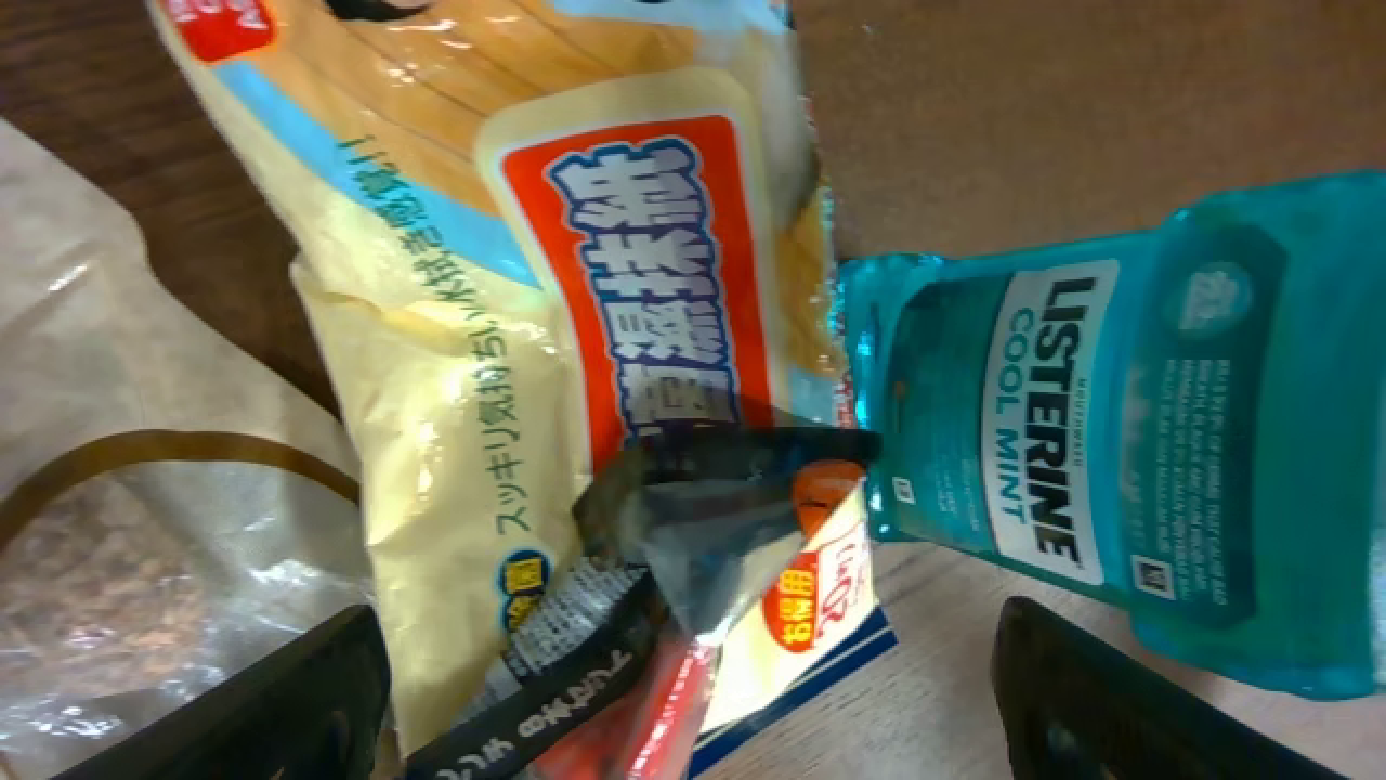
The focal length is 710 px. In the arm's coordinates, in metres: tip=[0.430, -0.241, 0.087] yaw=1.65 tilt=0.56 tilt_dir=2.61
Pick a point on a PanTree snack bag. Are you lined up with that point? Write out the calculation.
PanTree snack bag: pixel (531, 163)
Where the gripper would land: (607, 558)
Offset right in the image: about -0.016 m
Offset up in the image: about 0.074 m
Image right, in the arm's axes = (cos(yaw), sin(yaw)) = (cos(1.65), sin(1.65)) = (-0.079, 0.997)
Image up, in the arm's axes = (-sin(yaw), cos(yaw)) = (-0.997, -0.079)
Move = offset right * image right + offset up * image up = -0.016 * (-0.079, 0.997) + 0.074 * (-0.997, -0.079) = (-0.073, -0.022) m
New position = tip + move = (0.430, -0.241) + (-0.073, -0.022) = (0.357, -0.263) m
Length of the move = sqrt((-0.073)^2 + (-0.022)^2) = 0.076 m
Lined up (within 0.02 m)? 0.076 >= 0.02, so no
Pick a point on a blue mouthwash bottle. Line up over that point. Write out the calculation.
Blue mouthwash bottle: pixel (1118, 386)
Where the gripper would land: (607, 558)
Offset right in the image: about 0.073 m
Offset up in the image: about 0.035 m
Image right, in the arm's axes = (cos(yaw), sin(yaw)) = (cos(1.65), sin(1.65)) = (-0.079, 0.997)
Image up, in the arm's axes = (-sin(yaw), cos(yaw)) = (-0.997, -0.079)
Move = offset right * image right + offset up * image up = 0.073 * (-0.079, 0.997) + 0.035 * (-0.997, -0.079) = (-0.041, 0.070) m
New position = tip + move = (0.430, -0.241) + (-0.041, 0.070) = (0.389, -0.171) m
Length of the move = sqrt((-0.041)^2 + 0.070^2) = 0.081 m
Lined up before the move (within 0.02 m)? 0.081 >= 0.02, so no
